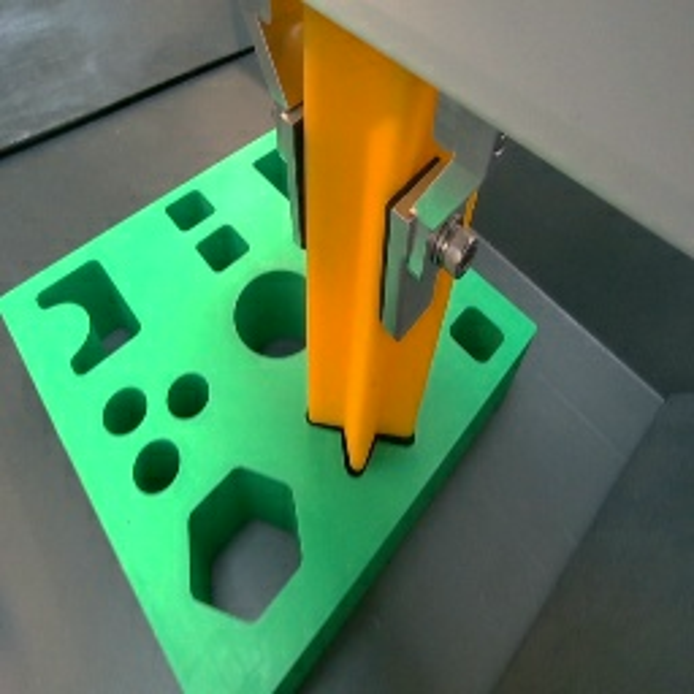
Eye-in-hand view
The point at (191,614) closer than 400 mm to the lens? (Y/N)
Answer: Y.
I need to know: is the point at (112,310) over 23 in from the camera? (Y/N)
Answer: N.
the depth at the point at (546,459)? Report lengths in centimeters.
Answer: About 26.9 cm.
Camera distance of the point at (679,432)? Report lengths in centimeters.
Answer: About 26.0 cm.
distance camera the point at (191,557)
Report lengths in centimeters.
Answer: About 18.7 cm.
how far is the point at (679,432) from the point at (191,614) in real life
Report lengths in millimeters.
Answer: About 289 mm.
